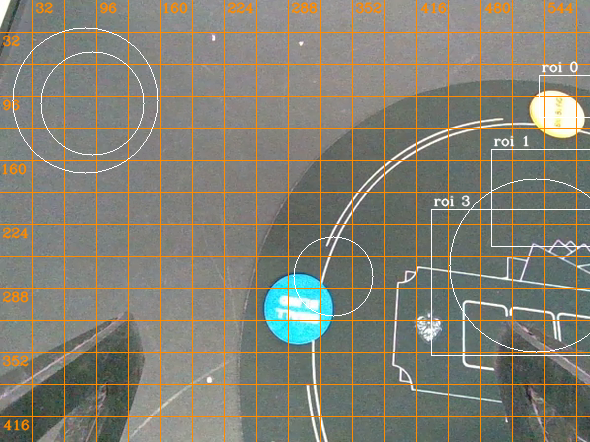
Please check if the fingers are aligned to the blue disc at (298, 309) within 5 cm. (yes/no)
no
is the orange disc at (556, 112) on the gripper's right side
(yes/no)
yes
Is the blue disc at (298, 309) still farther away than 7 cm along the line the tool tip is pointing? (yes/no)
yes
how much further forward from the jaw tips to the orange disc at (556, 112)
28.6 cm
